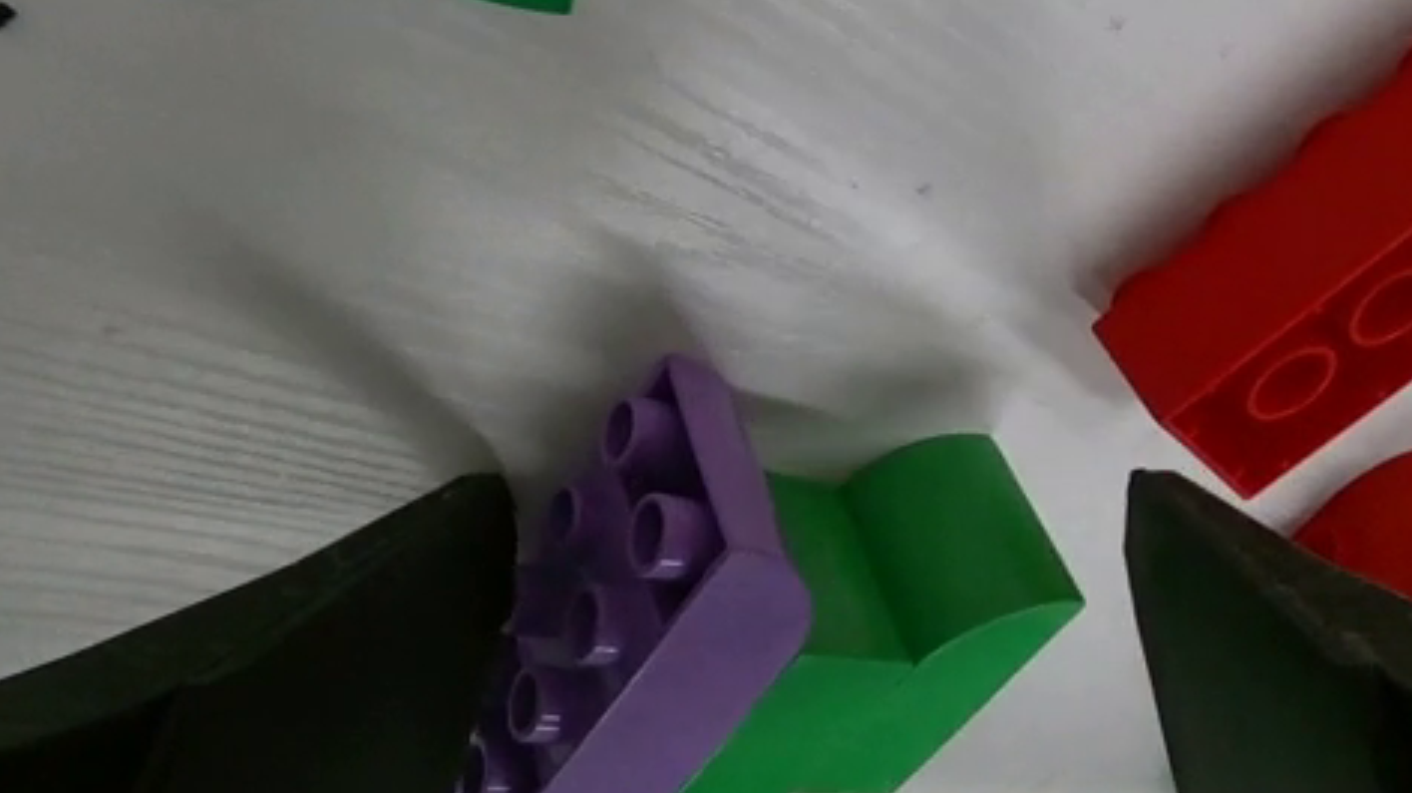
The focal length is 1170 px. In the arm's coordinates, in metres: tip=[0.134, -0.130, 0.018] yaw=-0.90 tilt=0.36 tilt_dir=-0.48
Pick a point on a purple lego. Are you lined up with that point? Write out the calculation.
Purple lego: at (620, 620)
Where the gripper would land: (779, 423)
Gap right in the picture ≈ -0.026 m
Gap up in the picture ≈ 0.007 m, after correcting for the viewing angle (in raw pixels, the point is below the landing spot)
Picture right, in the arm's axes = (cos(yaw), sin(yaw)) = (cos(-0.90), sin(-0.90)) = (0.622, -0.783)
Picture up, in the arm's axes = (-sin(yaw), cos(yaw)) = (0.783, 0.622)
Move = gap right × picture right + gap up × picture up = -0.026 × (0.622, -0.783) + 0.007 × (0.783, 0.622) = (-0.011, 0.025) m
New position = tip + move = (0.134, -0.130) + (-0.011, 0.025) = (0.123, -0.105) m
Distance to move = √((-0.011)² + 0.025²) = 0.027 m
Lined up (within 0.02 m)? 0.027 ≥ 0.02, so no
